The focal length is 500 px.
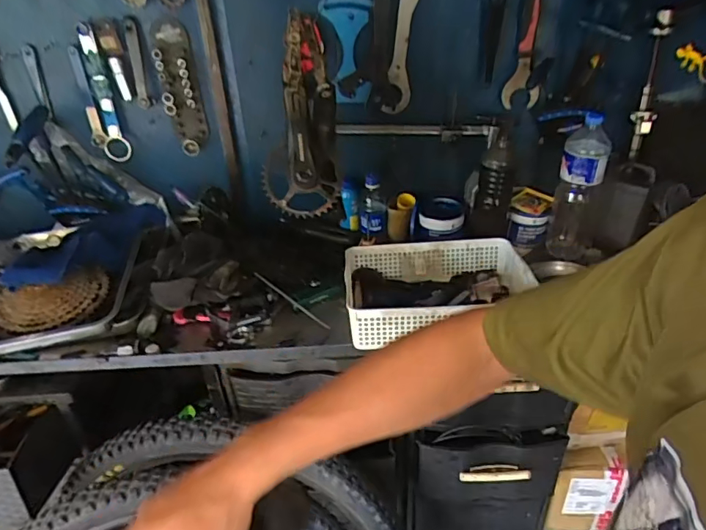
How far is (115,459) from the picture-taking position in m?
0.929

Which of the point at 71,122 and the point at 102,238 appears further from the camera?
the point at 71,122

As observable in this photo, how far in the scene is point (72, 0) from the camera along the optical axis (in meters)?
0.945

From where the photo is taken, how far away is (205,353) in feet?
2.814

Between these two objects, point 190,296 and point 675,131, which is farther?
point 675,131

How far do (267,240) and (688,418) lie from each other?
94.2 cm

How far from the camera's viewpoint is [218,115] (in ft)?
3.506

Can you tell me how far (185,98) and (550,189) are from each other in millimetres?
864

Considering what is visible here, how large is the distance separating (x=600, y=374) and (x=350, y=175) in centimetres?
79.7

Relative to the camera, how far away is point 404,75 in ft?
3.439

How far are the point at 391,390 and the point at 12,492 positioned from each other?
77.9 cm

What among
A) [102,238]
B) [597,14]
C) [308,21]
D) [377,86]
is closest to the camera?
[308,21]

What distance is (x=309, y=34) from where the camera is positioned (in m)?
0.753

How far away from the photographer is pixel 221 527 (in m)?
0.385

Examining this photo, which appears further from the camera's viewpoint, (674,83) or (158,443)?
(674,83)

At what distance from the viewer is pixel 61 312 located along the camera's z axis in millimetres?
860

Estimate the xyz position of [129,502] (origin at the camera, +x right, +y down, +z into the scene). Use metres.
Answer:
(-0.362, 0.384, 0.824)

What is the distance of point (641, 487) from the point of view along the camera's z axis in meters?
0.291

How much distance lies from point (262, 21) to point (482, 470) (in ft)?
3.183

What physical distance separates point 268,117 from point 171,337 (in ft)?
1.598

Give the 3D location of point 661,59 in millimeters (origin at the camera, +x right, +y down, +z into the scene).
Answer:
(619, -412, 981)

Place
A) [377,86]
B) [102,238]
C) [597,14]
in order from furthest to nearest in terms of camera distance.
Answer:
[377,86] > [102,238] > [597,14]

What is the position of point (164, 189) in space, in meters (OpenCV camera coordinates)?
(-0.427, -0.173, 1.153)
